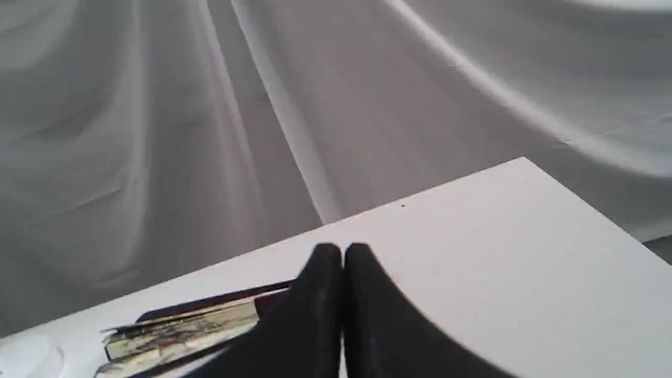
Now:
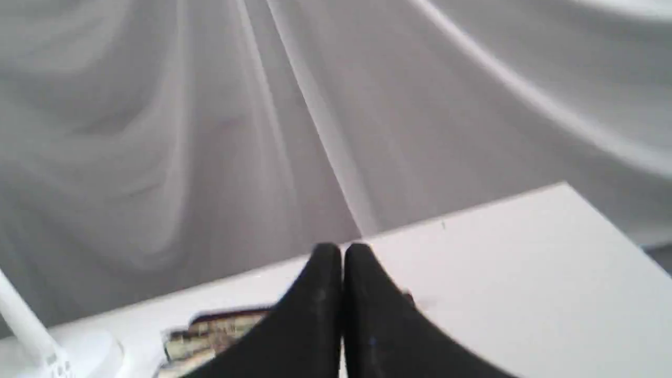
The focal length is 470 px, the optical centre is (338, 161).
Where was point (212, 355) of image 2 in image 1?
[156, 353]
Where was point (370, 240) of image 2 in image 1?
[333, 226]
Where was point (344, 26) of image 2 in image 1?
[306, 20]
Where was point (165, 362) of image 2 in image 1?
[105, 364]
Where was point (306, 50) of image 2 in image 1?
[268, 46]
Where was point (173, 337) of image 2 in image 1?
[115, 337]
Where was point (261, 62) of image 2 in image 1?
[222, 58]
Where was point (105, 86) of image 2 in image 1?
[58, 87]
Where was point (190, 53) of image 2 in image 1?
[147, 51]
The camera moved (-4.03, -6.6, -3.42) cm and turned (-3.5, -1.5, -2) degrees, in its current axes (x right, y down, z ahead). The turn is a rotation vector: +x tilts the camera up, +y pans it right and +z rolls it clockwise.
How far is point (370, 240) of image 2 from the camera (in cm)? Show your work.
Same point in image 1: (333, 226)
Lens distortion: small
Corrected for the turn = (333, 226) rotated by (3.5, 1.5, 2) degrees = (344, 197)
Parallax in y = 197 - 240 = -43 px
Pixels from centre = 197 - 161 = 36 px
Depth = (focal length * move down - pixels from centre * move ahead) / parallax = (470 * (-6.6) - 36 * (-3.42)) / (-43) = (-3102 - (-123.12)) / (-43) = -2978.88 / (-43) = 69.3 cm
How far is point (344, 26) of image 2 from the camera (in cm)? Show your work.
Same point in image 1: (306, 20)
Lens distortion: small
Corrected for the turn = (306, 20) rotated by (3.5, 1.5, 2) degrees = (323, -13)
Parallax in y = -13 - 26 = -39 px
Pixels from centre = -13 - 161 = -174 px
Depth = (focal length * move down - pixels from centre * move ahead) / parallax = (470 * (-6.6) - (-174) * (-3.42)) / (-39) = (-3102 - 595.08) / (-39) = -3697.08 / (-39) = 94.8 cm
